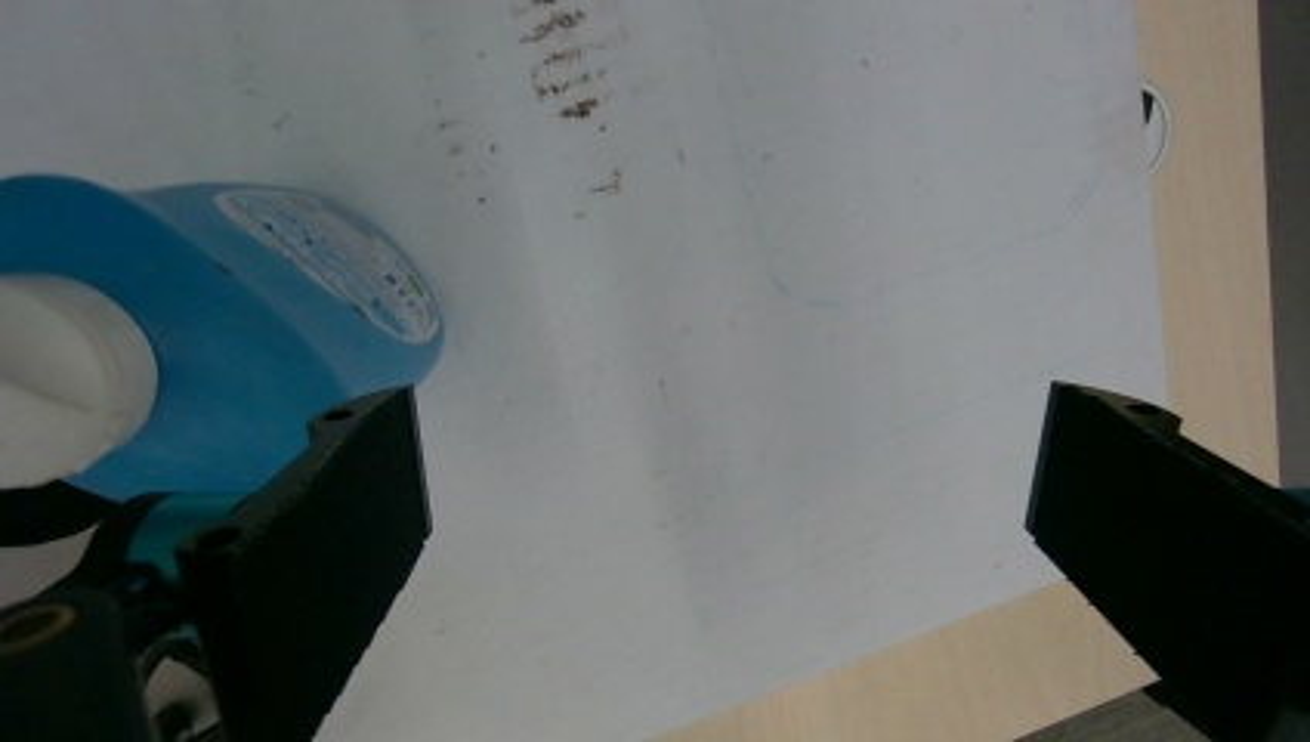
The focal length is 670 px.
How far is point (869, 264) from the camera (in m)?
0.32
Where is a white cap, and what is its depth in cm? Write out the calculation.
Pixel: (78, 375)
Edges: (78, 282), (78, 471)
Size in pixels = 471 − 282 = 189 px
True size ≈ 3.1 cm
Distance = focal length × true size / size in pixels = 670 × 3.1 / 189 = 11.0 cm
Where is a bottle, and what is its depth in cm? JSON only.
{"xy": [214, 307], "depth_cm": 12.9}
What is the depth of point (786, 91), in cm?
29.8
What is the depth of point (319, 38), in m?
0.26
